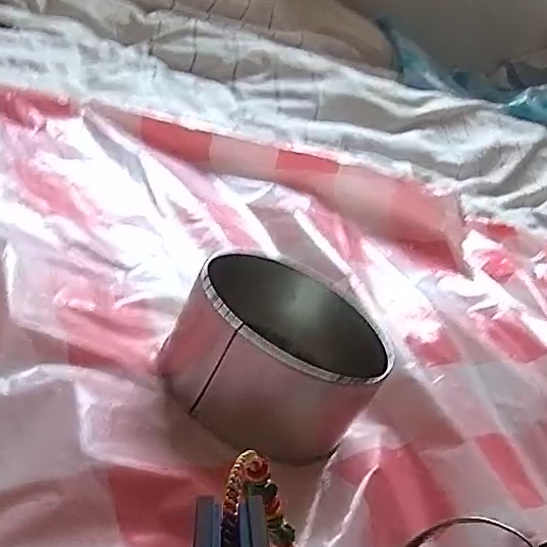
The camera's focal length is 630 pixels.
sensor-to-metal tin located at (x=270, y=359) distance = 248 millimetres.
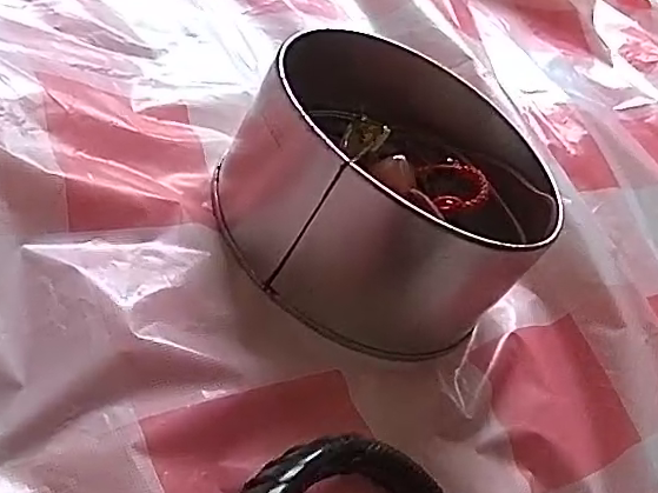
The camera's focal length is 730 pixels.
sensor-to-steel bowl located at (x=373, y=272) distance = 184 millimetres.
